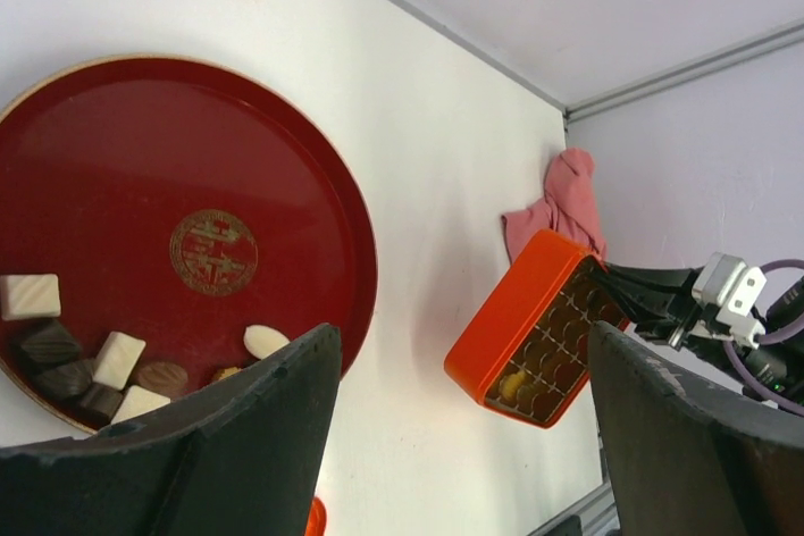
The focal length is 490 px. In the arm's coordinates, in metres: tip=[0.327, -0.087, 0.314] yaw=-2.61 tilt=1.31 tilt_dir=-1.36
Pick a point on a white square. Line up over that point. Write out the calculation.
White square: at (27, 291)
Where the gripper would land: (137, 369)
Error right in the image ≈ -0.065 m
Error up in the image ≈ 0.043 m
Image right, in the arm's axes = (cos(yaw), sin(yaw)) = (cos(-2.61), sin(-2.61)) = (-0.862, -0.507)
Image up, in the arm's axes = (-sin(yaw), cos(yaw)) = (0.507, -0.862)
Move = error right * image right + error up * image up = -0.065 * (-0.862, -0.507) + 0.043 * (0.507, -0.862) = (0.078, -0.004) m
Goal = tip + move = (0.327, -0.087) + (0.078, -0.004) = (0.405, -0.091) m
Length of the move = sqrt(0.078^2 + (-0.004)^2) = 0.078 m
Lined up before the move (within 0.02 m)? 0.078 >= 0.02, so no
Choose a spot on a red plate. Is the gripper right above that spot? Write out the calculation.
Red plate: at (168, 189)
Where the gripper would land: (137, 369)
Error right in the image ≈ 0.003 m
Error up in the image ≈ 0.137 m
Image right, in the arm's axes = (cos(yaw), sin(yaw)) = (cos(-2.61), sin(-2.61)) = (-0.862, -0.507)
Image up, in the arm's axes = (-sin(yaw), cos(yaw)) = (0.507, -0.862)
Move = error right * image right + error up * image up = 0.003 * (-0.862, -0.507) + 0.137 * (0.507, -0.862) = (0.067, -0.120) m
Goal = tip + move = (0.327, -0.087) + (0.067, -0.120) = (0.394, -0.207) m
Length of the move = sqrt(0.067^2 + (-0.120)^2) = 0.137 m
Lined up (within 0.02 m)? 0.137 >= 0.02, so no
